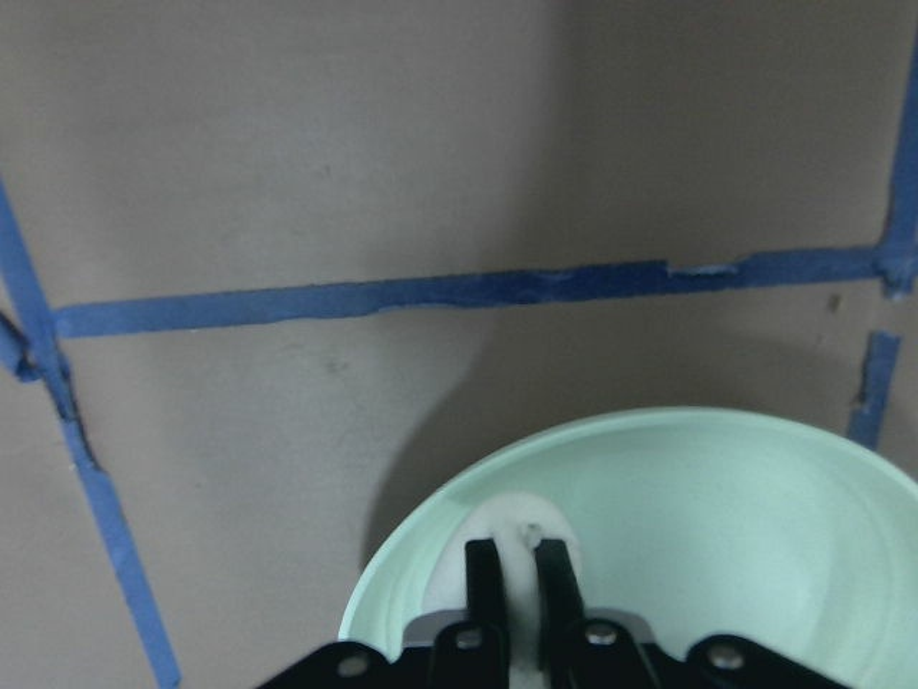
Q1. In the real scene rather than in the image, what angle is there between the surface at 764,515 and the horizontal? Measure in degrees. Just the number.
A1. 12

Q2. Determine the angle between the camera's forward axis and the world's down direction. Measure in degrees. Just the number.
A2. 24

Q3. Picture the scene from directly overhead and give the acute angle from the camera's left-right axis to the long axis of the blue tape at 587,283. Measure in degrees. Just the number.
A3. 5

